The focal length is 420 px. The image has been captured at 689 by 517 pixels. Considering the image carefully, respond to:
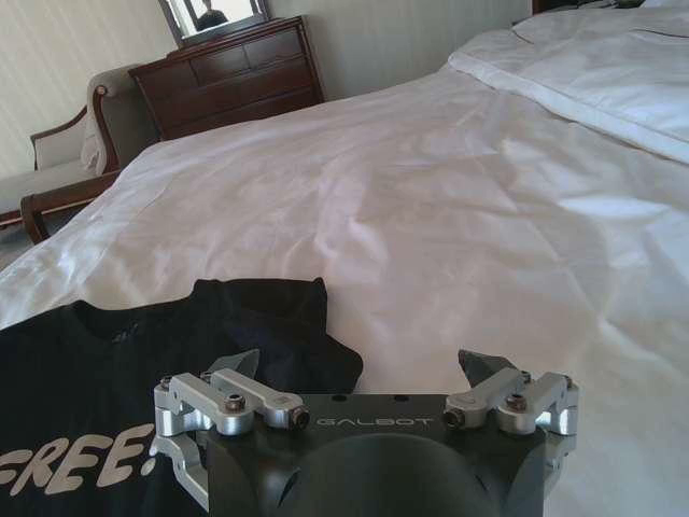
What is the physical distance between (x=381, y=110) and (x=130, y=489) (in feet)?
3.17

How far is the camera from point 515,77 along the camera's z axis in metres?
0.89

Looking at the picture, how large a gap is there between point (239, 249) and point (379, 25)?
9.596ft

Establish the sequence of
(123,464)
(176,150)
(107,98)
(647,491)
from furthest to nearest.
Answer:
1. (107,98)
2. (176,150)
3. (123,464)
4. (647,491)

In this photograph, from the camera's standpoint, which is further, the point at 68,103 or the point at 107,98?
the point at 68,103

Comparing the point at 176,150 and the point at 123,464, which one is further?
the point at 176,150

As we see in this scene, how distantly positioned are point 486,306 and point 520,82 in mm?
668

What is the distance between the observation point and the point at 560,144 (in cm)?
60.2

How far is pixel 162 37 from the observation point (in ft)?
9.81

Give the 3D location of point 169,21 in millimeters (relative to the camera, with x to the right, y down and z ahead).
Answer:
(-1176, -1671, 2888)

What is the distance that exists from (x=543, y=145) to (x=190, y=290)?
542 mm

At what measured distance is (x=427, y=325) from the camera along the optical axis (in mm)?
395

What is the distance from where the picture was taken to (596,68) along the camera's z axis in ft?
2.25

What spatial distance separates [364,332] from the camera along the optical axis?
413 mm

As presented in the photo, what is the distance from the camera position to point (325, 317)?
1.441ft

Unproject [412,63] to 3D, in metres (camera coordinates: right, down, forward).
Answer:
(0.541, -1.473, 3.099)

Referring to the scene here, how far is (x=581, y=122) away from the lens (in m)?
0.67

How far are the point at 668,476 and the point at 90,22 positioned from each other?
3789 millimetres

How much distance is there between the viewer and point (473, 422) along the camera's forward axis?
12.2cm

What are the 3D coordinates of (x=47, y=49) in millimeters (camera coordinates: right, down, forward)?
(-2109, -1544, 3020)

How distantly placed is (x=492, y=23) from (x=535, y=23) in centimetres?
195.5

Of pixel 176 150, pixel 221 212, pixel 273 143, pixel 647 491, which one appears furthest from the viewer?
pixel 176 150

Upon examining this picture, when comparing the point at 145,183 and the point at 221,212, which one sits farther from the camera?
the point at 145,183
